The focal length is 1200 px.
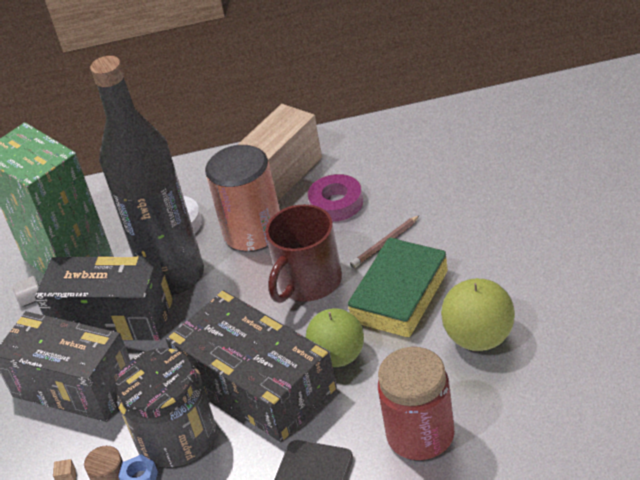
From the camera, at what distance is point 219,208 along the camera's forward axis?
4.577ft

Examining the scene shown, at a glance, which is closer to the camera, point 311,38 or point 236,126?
point 236,126

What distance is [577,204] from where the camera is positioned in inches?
55.41

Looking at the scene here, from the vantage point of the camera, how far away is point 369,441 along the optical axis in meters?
1.203

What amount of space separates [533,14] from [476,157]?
1536 millimetres

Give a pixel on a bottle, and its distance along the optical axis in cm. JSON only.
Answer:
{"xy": [145, 183], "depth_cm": 128.2}

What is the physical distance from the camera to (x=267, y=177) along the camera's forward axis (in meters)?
1.379

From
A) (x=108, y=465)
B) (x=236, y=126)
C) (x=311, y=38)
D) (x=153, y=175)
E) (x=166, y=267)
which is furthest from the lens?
(x=311, y=38)

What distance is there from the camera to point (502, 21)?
2.926 metres

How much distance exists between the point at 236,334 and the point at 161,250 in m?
0.157

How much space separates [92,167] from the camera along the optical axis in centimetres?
274.3

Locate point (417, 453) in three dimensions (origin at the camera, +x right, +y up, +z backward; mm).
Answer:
(94, -207, -1164)

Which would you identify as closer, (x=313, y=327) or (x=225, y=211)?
(x=313, y=327)

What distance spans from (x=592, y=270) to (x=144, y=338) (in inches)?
19.86

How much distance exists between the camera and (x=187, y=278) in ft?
4.560

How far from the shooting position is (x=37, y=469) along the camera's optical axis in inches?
48.78

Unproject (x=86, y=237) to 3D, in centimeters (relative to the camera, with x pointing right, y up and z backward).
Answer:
(-27.3, 0.3, -140.4)

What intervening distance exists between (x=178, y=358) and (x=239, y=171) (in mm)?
268
